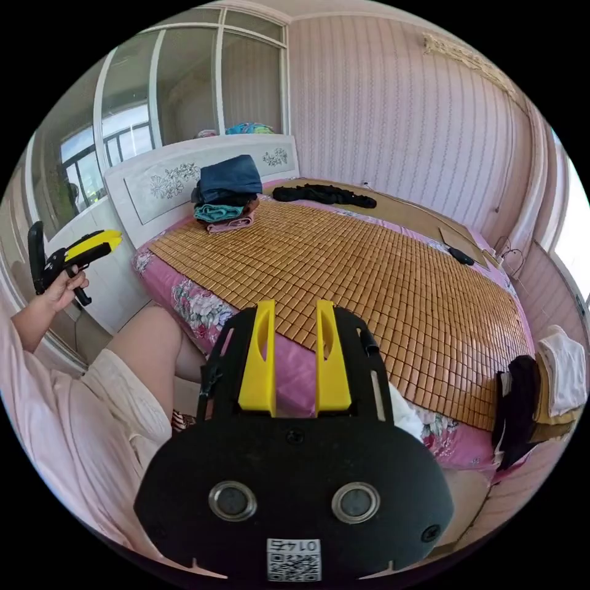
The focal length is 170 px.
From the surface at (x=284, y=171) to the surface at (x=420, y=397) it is 184 cm.
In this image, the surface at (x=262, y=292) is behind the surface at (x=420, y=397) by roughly 19 cm.
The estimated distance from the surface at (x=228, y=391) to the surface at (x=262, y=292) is 38 cm.
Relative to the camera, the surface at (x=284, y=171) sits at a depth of 137 cm.
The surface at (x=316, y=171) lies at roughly 147 cm from the camera.
